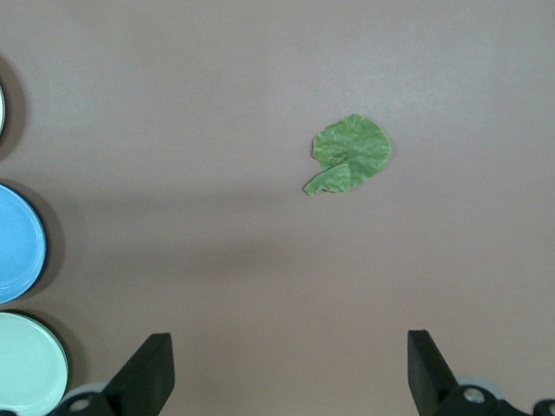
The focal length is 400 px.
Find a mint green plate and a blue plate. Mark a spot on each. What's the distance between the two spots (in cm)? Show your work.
Mint green plate: at (25, 355), depth ~ 64.3 cm
Blue plate: at (13, 228), depth ~ 61.7 cm
Offset across the image ~ 20.9 cm
Depth offset = 64.3 - 61.7 = 2.6 cm
Straight-line distance = sqrt(offset across the image**2 + depth offset**2) = sqrt(20.9**2 + 2.6**2) = 21.1 cm
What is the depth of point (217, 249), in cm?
63.1
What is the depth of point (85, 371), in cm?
66.3
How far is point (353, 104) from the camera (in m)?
0.60
